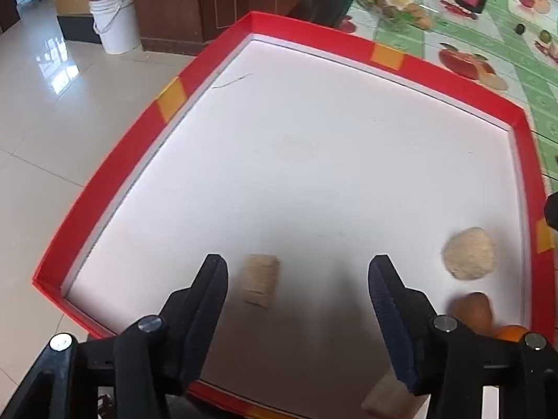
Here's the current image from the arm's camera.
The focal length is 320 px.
[request] On a mirror-reversed display of this view, which side of the beige block at pixel (261, 279) would the round beige fruit at pixel (470, 254) show up on, left or right?
[reply] left
[request] Which edge should a side-to-side scan start from, right or left, if the beige block at pixel (261, 279) is meant to come after the round beige fruit at pixel (470, 254)?
[reply] right
